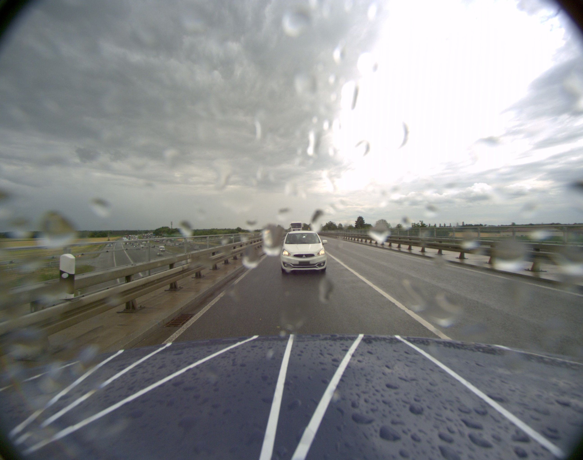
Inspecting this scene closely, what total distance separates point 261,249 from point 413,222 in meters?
63.7

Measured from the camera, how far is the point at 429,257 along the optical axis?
10059mm

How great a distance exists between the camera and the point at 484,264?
26.2 feet

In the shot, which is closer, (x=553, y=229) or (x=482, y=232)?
(x=553, y=229)

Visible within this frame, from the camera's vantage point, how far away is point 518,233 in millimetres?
9450

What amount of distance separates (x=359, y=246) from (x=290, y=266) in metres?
12.2

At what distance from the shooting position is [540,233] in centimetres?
863

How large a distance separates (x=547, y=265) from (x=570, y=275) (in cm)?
133

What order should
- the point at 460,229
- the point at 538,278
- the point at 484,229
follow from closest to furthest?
the point at 538,278, the point at 484,229, the point at 460,229

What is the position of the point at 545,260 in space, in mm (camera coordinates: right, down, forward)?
(6838, 774, 5548)

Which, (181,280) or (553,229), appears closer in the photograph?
(181,280)

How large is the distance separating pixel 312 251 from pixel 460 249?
246 inches

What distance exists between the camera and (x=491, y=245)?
24.2ft

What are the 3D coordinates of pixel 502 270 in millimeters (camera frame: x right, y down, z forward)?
(6982, 1279, 6810)

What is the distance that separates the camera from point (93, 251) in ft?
13.7

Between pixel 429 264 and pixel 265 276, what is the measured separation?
689 centimetres

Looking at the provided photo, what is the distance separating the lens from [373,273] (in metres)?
7.25

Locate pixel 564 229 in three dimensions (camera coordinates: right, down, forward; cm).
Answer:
(1037, -10, 782)

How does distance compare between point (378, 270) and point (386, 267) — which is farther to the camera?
point (386, 267)

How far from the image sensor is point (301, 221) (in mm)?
45152

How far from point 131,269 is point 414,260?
428 inches

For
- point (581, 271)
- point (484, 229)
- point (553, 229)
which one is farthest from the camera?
point (484, 229)

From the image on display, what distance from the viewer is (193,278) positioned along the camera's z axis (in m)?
5.47
